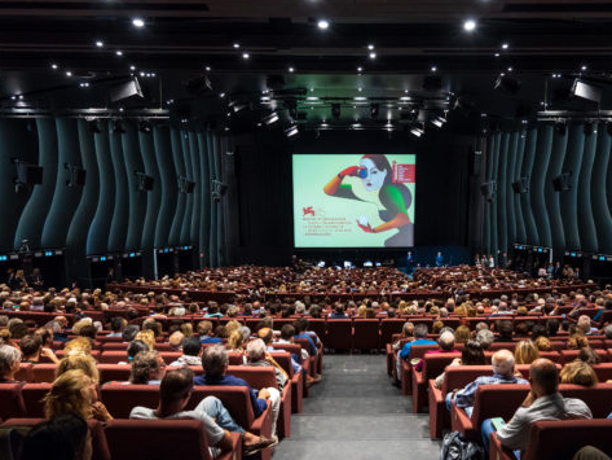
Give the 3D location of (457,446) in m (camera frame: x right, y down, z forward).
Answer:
(1.22, 1.73, 3.37)

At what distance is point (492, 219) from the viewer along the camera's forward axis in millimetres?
28263

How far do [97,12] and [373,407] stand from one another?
25.3 feet

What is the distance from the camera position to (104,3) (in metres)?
7.51

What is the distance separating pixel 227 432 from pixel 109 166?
20163 mm

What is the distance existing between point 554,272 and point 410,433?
64.6 feet

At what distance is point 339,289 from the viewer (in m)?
14.9

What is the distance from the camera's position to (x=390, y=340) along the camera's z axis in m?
8.24

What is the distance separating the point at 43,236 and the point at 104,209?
9.70 feet

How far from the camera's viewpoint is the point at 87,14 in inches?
327

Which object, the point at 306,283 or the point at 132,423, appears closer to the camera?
the point at 132,423

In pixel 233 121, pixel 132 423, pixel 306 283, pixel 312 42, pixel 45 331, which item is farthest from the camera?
pixel 233 121

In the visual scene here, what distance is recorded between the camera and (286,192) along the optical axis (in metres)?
31.1

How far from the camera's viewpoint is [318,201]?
92.5 ft

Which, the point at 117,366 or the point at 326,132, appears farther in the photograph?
the point at 326,132

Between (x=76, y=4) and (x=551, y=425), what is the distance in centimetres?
870

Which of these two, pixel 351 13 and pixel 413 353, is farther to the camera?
pixel 351 13

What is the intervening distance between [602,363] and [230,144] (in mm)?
29023

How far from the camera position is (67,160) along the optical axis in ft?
61.7

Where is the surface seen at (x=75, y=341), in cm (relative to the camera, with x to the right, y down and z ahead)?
(-226, 112, 464)

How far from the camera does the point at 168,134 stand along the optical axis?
24763 mm

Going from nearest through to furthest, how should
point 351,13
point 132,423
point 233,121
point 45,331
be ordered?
1. point 132,423
2. point 45,331
3. point 351,13
4. point 233,121

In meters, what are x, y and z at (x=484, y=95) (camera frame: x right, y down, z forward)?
(7.07, -5.30, 17.25)
